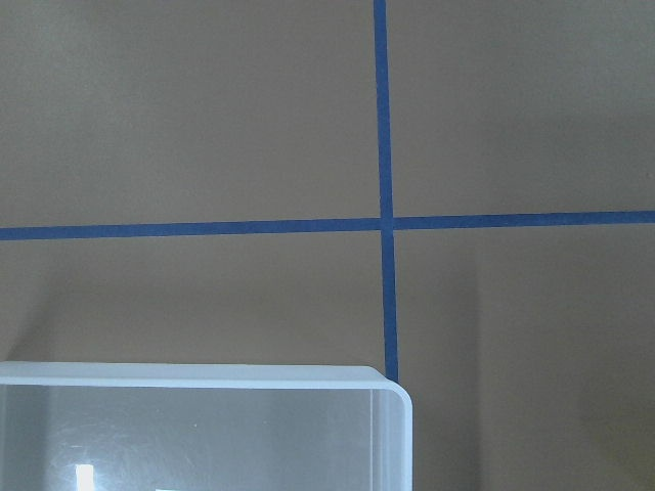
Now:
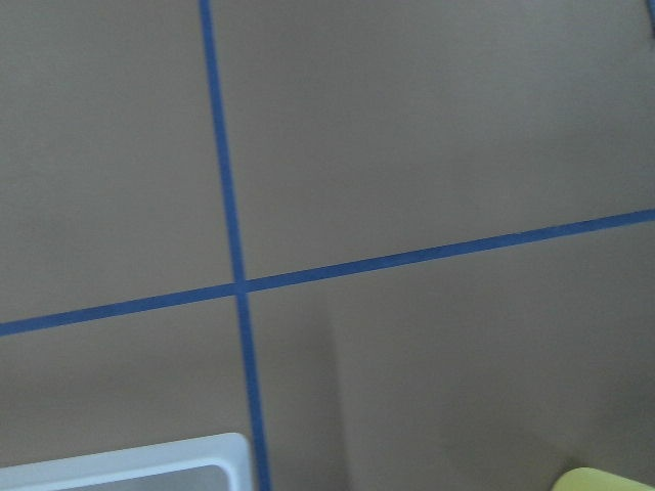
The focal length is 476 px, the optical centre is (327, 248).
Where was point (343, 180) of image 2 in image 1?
[508, 128]
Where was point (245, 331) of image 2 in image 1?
[387, 269]
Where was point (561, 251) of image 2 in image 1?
out of view
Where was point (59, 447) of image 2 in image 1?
[192, 354]
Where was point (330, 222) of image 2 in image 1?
[488, 170]
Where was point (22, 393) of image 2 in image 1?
[160, 296]
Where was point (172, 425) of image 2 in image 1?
[304, 350]
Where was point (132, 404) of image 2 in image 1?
[267, 324]
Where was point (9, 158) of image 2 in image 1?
[168, 59]
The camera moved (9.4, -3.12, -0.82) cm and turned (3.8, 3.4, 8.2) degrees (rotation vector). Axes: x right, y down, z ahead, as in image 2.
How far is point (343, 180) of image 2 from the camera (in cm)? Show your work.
In image 1: (508, 128)
Lens distortion: small
With the camera's turn undone = (508, 128) rotated by (-3.8, -3.4, -8.2) degrees = (458, 141)
Shift in x = 458 - 343 = 115 px
Pixels from centre = 458 - 327 = 131 px
Depth = (focal length * move right - pixels from centre * move ahead) / shift = (476 * 9.4 - 131 * (-0.82)) / 115 = (4474.4 - (-107.42)) / 115 = 4581.82 / 115 = 39.8 cm
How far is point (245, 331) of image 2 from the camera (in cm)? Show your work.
In image 1: (387, 269)
Lens distortion: small
With the camera's turn undone = (387, 269) rotated by (-3.8, -3.4, -8.2) degrees = (363, 294)
Shift in x = 363 - 245 = 118 px
Pixels from centre = 363 - 327 = 36 px
Depth = (focal length * move right - pixels from centre * move ahead) / shift = (476 * 9.4 - 36 * (-0.82)) / 118 = (4474.4 - (-29.52)) / 118 = 4503.92 / 118 = 38.2 cm
